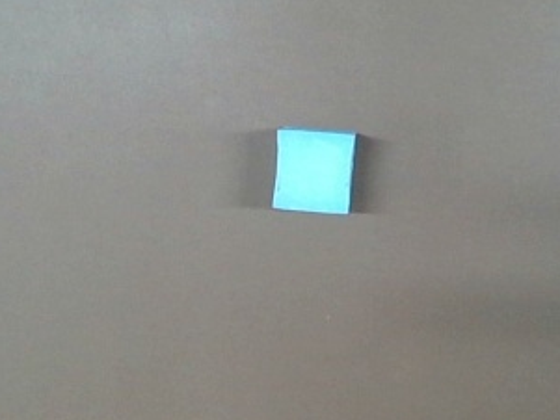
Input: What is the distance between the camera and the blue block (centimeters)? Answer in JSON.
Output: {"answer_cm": 59.4}
